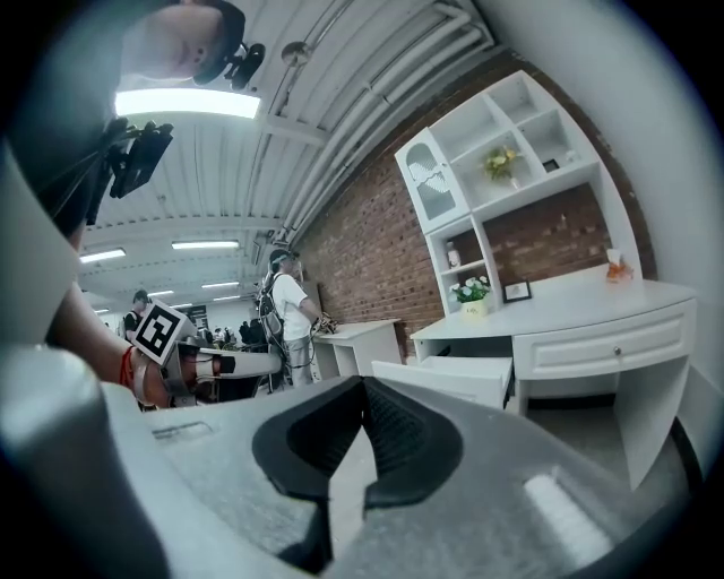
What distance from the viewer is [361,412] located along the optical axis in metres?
0.096

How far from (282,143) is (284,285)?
1701mm

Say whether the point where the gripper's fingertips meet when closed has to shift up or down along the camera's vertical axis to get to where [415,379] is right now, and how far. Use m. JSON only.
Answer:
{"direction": "down", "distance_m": 0.183}

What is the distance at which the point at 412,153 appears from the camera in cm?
92.1

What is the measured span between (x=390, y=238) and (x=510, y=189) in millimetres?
1031

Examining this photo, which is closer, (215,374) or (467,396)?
(215,374)

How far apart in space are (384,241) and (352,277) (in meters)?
0.636

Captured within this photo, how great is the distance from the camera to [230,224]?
238.1 cm

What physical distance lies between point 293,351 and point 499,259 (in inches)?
62.55

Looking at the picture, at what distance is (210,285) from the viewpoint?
10.567ft

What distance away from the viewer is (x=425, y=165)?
873mm

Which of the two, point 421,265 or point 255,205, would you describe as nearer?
point 421,265

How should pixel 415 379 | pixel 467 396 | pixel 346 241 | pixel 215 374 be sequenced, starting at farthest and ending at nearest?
pixel 346 241 → pixel 415 379 → pixel 467 396 → pixel 215 374

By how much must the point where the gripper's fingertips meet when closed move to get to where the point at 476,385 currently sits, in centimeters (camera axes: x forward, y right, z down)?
(18.0, 23.9, 14.3)

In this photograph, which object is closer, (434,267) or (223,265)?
(434,267)

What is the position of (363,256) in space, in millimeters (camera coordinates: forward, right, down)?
(1867, -3, -374)

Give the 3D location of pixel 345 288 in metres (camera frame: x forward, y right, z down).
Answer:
(2.192, -0.237, -0.012)

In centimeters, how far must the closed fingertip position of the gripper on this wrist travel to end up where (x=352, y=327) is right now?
161.4

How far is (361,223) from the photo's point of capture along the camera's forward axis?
1.834 m

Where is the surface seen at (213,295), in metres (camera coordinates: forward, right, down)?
(3.293, -3.588, 0.139)

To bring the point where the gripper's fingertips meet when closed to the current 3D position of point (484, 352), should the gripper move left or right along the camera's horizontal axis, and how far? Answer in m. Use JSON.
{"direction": "right", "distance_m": 0.645}

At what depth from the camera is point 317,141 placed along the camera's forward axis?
1.482 meters

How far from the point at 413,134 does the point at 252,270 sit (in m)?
4.198

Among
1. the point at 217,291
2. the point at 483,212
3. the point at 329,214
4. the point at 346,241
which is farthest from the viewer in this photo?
the point at 217,291

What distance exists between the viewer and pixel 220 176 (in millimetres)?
1583

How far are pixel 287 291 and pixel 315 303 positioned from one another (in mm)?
1395

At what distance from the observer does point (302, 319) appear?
1276 millimetres
